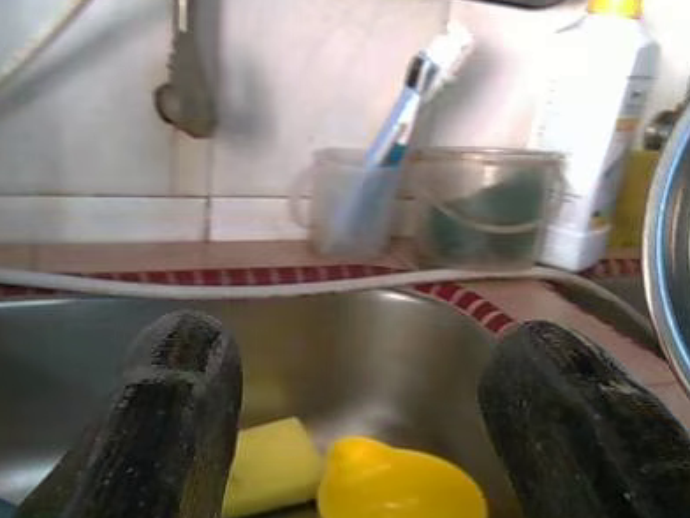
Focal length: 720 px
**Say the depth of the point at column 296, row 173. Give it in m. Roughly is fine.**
0.57 metres

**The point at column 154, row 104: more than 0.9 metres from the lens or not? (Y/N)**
N

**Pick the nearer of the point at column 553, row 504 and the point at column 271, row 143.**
the point at column 553, row 504

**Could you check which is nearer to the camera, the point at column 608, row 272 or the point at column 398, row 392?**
the point at column 398, row 392

